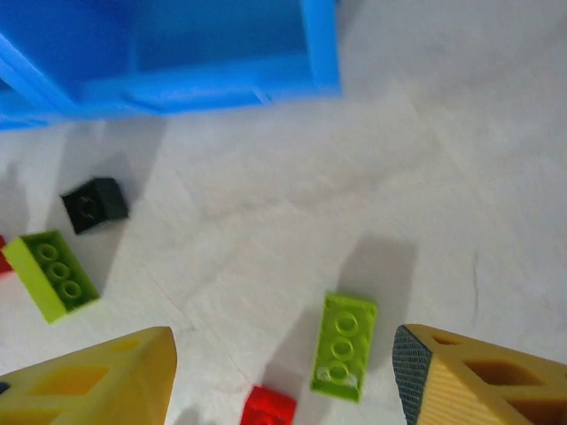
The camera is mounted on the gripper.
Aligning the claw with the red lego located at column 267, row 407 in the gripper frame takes 0.01 m left and 0.13 m down.
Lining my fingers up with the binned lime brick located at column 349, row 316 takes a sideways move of 0.04 m right.
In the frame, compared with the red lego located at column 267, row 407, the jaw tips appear higher.
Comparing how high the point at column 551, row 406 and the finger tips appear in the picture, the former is lower.
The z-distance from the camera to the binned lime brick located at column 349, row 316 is 0.21 m.
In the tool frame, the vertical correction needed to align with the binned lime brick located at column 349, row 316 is 0.07 m down.
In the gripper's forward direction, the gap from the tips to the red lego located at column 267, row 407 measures 0.07 m.
